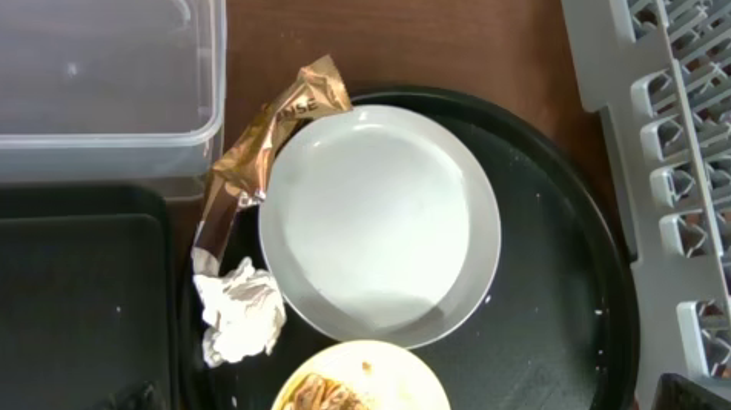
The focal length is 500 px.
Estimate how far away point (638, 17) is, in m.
0.446
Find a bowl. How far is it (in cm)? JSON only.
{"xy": [361, 363], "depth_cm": 33.3}
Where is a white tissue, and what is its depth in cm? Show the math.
Position in the image: (238, 295)
Edge pixels: (232, 272), (248, 355)
Size in pixels = √((248 − 232)² + (355 − 272)²) = 85 px
Real size ≈ 5.4 cm
Depth = focal length × real size ÷ size in pixels = 500 × 5.4 ÷ 85 = 31.8 cm
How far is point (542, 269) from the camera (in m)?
0.431
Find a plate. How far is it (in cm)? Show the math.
Position in the image: (378, 226)
Edge pixels: (260, 211), (499, 238)
Size in pixels = √((499 − 260)² + (238 − 211)²) = 241 px
Real size ≈ 19.4 cm
Depth = focal length × real size ÷ size in pixels = 500 × 19.4 ÷ 241 = 40.2 cm
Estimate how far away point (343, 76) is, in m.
0.418
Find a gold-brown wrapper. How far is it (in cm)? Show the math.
Position in the image: (314, 99)
Edge pixels: (196, 235), (337, 73)
Size in pixels = √((337 − 196)² + (235 − 73)²) = 215 px
Real size ≈ 14.6 cm
Depth = focal length × real size ÷ size in pixels = 500 × 14.6 ÷ 215 = 34.0 cm
